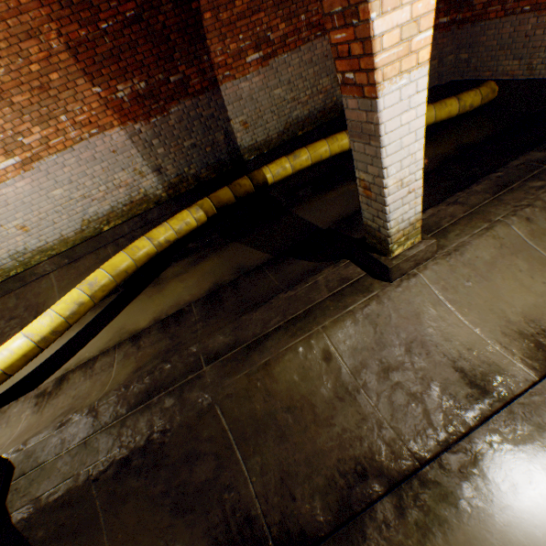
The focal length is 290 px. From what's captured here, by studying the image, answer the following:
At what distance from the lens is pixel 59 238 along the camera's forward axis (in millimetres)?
6277

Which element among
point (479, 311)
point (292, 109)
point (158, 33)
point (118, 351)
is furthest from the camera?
point (292, 109)

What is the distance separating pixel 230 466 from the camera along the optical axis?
2557 millimetres

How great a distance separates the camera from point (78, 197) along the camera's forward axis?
19.9ft

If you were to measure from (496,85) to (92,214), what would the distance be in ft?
29.7

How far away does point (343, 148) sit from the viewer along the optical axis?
21.4ft

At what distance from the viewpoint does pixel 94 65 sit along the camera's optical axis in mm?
5108

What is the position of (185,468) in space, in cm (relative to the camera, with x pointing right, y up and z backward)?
(-78, -175, -260)

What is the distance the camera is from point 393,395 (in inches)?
103

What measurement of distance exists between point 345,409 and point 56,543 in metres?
2.70

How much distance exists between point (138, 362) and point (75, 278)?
137 inches

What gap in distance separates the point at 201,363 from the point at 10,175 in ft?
17.5

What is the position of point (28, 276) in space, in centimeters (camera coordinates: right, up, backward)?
(-515, -8, -630)

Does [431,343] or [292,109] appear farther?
[292,109]

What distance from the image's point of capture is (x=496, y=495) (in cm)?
205

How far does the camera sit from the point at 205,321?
4120mm

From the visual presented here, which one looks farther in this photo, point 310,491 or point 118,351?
point 118,351

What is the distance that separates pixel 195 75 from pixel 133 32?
1.15 m

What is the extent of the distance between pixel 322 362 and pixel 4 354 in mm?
4477

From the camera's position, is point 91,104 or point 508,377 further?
point 91,104

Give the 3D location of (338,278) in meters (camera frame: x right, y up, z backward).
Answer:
(0.79, -0.07, -3.51)

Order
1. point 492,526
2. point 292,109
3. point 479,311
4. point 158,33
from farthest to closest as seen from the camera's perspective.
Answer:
point 292,109
point 158,33
point 479,311
point 492,526

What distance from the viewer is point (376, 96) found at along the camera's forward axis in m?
2.17
